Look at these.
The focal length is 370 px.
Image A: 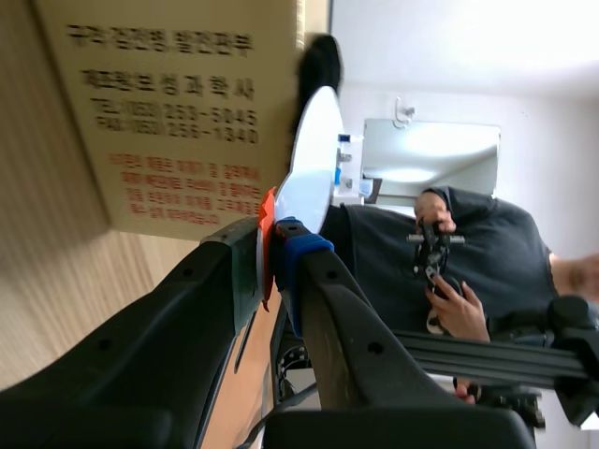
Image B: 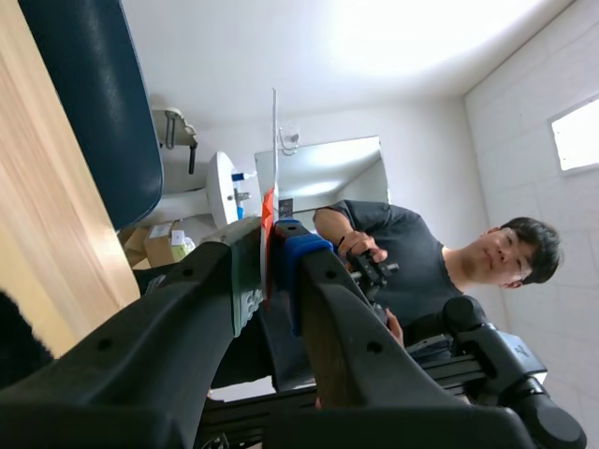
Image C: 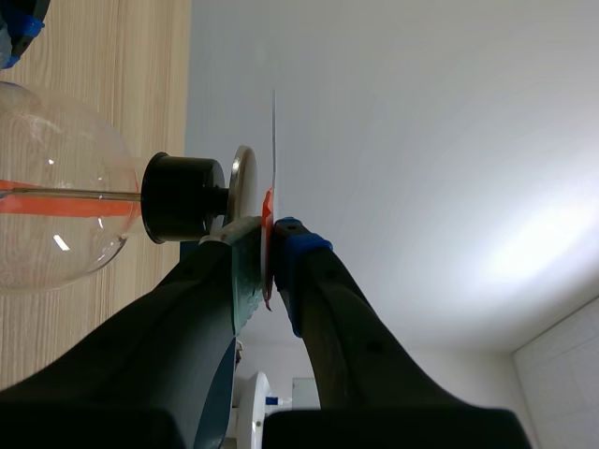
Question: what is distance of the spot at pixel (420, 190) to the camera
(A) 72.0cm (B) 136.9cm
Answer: B

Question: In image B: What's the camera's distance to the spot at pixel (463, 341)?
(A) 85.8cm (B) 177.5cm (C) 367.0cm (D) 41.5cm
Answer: A

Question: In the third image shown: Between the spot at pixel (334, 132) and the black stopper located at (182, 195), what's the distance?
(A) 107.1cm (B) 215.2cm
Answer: A

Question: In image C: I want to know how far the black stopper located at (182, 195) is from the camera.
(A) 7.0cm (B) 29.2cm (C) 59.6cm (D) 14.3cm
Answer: D

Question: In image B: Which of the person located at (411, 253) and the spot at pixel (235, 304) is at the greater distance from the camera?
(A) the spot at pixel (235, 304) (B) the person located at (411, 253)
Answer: B

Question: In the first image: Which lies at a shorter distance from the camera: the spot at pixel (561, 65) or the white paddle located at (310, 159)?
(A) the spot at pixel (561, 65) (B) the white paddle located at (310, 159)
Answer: B

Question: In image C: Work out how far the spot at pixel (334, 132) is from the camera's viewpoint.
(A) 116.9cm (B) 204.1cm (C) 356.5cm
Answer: A

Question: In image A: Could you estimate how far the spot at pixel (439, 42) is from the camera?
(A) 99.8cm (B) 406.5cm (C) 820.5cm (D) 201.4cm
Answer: D

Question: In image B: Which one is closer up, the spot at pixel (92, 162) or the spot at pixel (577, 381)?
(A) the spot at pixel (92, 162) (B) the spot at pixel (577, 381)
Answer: A

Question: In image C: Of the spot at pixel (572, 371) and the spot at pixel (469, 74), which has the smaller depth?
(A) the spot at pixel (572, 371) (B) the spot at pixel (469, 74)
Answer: B

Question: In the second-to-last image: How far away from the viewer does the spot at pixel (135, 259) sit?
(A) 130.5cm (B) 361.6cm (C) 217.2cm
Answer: C

